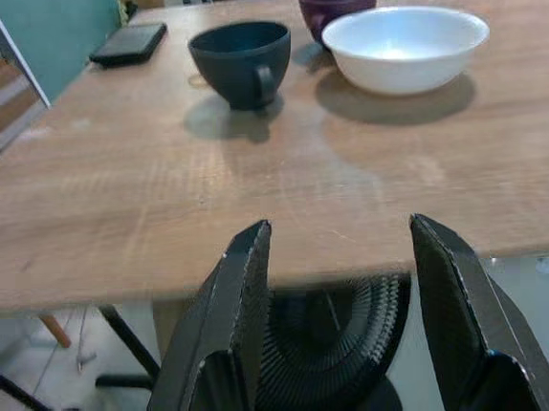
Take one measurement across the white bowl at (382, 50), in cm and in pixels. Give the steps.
Real size ≈ 12.4 cm
Edges: (331, 50), (472, 50)
Size in pixels = 472 − 331 = 141 px
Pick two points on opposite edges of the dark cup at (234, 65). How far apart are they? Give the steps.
Real size ≈ 8.2 cm
Edges: (196, 65), (287, 65)
Size in pixels = 287 − 196 = 91 px
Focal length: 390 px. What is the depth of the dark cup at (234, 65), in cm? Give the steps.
Depth = focal length × real size / size in pixels = 390 × 8.2 / 91 = 35.1 cm
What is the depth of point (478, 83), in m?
0.390
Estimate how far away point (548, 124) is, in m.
0.323
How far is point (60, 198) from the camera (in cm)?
30.2
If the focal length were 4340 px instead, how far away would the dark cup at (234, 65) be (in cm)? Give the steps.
Depth = focal length × real size / size in pixels = 4340 × 8.2 / 91 = 391.1 cm
